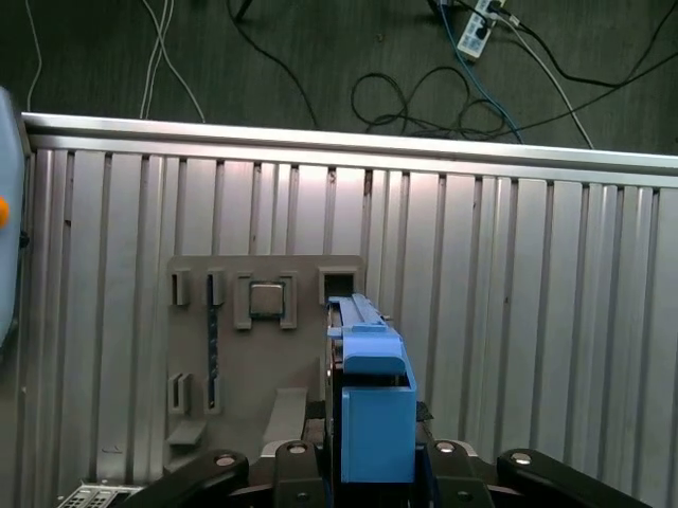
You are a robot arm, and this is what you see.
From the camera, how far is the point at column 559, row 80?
Looks like 1.313 metres.
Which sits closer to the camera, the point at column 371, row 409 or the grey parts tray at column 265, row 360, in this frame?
The point at column 371, row 409 is nearer.
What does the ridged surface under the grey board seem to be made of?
Bare metal, probably aluminium
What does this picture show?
A blue and black gripper reaches over a grey moulded board holding small parts, on a ridged metal surface with cables on the floor beyond.
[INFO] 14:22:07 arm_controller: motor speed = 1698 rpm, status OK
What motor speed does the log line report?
1698 rpm
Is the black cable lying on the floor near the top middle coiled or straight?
Coiled
